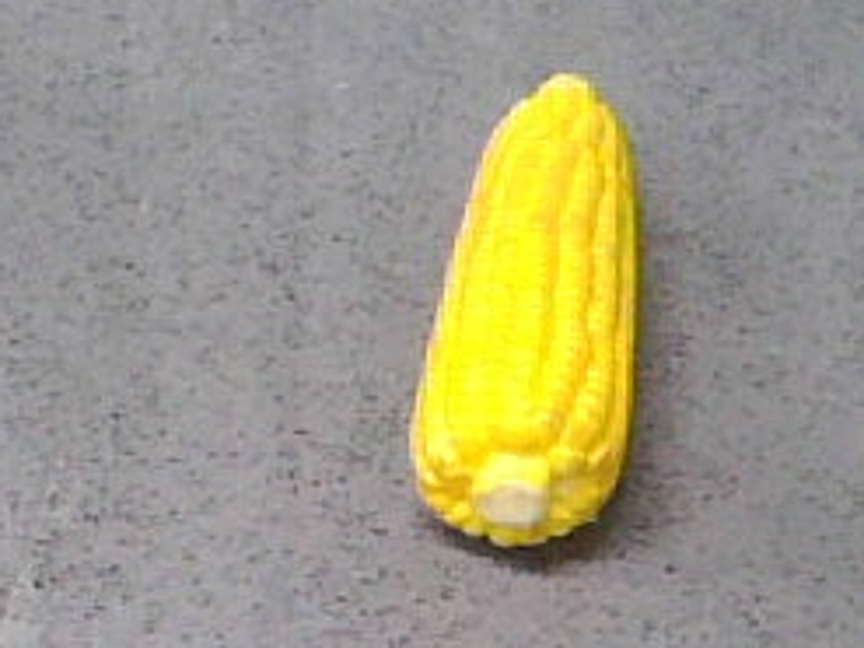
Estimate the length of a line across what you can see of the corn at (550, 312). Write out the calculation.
Physical size ≈ 4.7 cm
Edges: (444, 291), (633, 329)
Apparent size = √((633 - 444)² + (329 - 291)²) = 193 px
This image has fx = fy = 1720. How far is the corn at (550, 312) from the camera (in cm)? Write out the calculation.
Distance from the camera = focal length · physical size / apparent size = 1720 · 4.7 / 193 = 41.9 cm
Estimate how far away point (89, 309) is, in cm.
48.1
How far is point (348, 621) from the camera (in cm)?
40.3
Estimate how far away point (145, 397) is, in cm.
45.6
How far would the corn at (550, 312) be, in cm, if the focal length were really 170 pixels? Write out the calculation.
Distance from the camera = focal length · physical size / apparent size = 170 · 4.7 / 193 = 4.1 cm
